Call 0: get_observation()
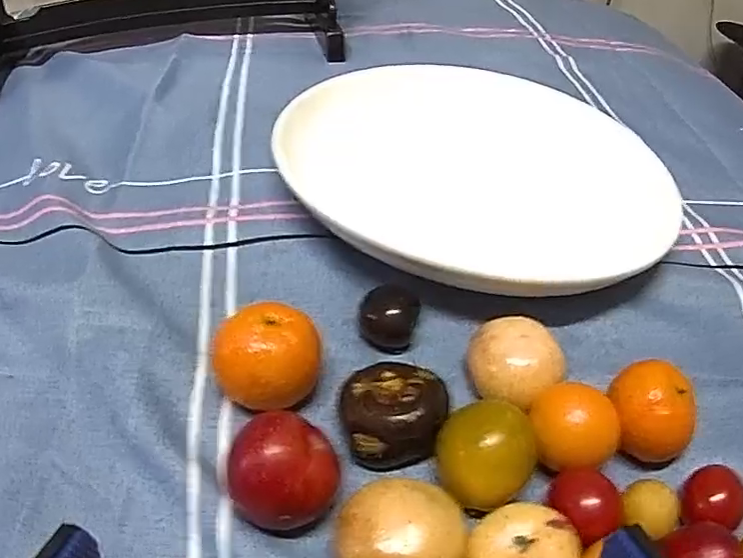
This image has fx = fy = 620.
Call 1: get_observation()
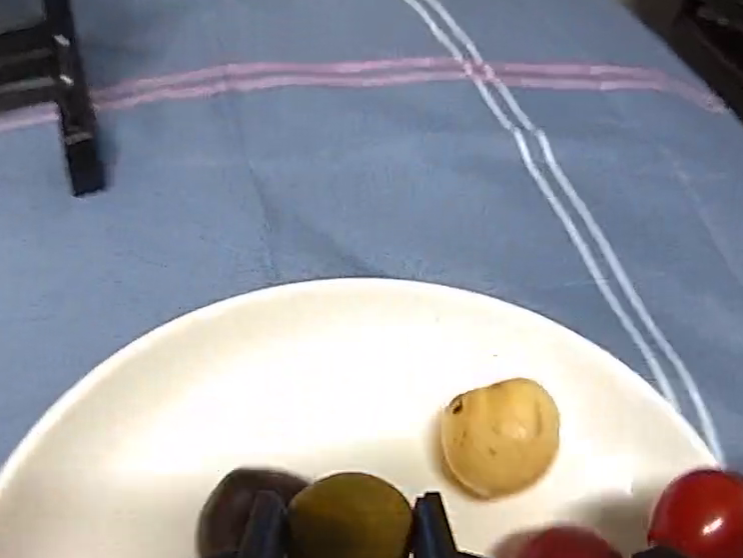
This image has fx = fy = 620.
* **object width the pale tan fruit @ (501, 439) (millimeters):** 40
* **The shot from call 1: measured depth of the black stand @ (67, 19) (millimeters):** 243
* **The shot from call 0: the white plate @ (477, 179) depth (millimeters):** 385
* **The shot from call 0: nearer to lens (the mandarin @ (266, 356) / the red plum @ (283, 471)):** red plum
